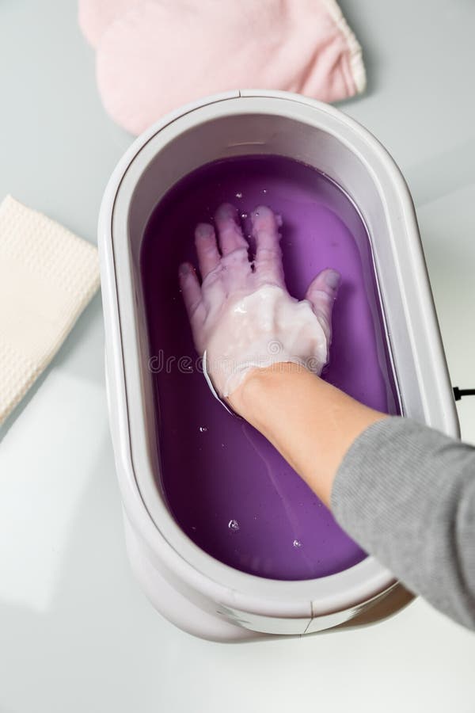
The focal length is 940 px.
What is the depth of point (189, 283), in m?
0.830
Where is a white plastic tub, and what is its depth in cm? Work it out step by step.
Location: (127, 352)
Endpoints: (229, 637), (277, 94)
Span in pixels = sqrt((277 - 229)^2 + (637 - 94)^2) = 545 px
Actual span ≈ 41.0 cm
Distance = focal length * actual span / span in pixels = 940 * 41.0 / 545 = 70.7 cm
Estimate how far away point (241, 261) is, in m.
0.836
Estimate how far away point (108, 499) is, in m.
0.899
